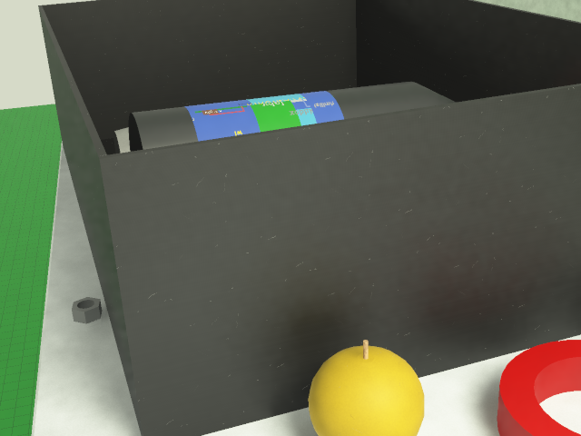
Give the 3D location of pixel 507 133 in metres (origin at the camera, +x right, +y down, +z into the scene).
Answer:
(0.121, -0.047, 0.425)

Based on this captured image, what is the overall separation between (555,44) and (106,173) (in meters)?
0.436

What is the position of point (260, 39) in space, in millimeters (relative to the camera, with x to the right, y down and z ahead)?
(-38, -228, 974)

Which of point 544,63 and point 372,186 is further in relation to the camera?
point 544,63

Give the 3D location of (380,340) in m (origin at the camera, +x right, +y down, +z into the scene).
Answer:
(0.053, 0.072, 0.448)

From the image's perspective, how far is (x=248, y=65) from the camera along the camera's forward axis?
0.981m

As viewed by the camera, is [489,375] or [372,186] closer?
[372,186]

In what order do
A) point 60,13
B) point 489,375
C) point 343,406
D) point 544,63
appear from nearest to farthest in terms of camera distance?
point 343,406
point 489,375
point 544,63
point 60,13

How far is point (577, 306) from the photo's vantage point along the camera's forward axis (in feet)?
1.619

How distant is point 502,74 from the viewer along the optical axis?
0.717 meters

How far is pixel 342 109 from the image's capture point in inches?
23.14

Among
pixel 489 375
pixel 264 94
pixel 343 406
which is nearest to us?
pixel 343 406

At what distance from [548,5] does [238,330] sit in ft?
13.429

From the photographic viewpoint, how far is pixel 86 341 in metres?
0.527

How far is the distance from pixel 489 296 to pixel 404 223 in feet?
0.276

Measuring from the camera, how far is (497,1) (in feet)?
14.508

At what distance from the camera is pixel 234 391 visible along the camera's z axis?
0.426 metres

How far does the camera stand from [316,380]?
15.66 inches

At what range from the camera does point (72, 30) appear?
35.15 inches

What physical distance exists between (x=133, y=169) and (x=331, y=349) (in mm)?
159

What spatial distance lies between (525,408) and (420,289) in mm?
87

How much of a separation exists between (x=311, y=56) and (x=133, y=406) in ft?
2.144

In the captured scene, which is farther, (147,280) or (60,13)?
(60,13)
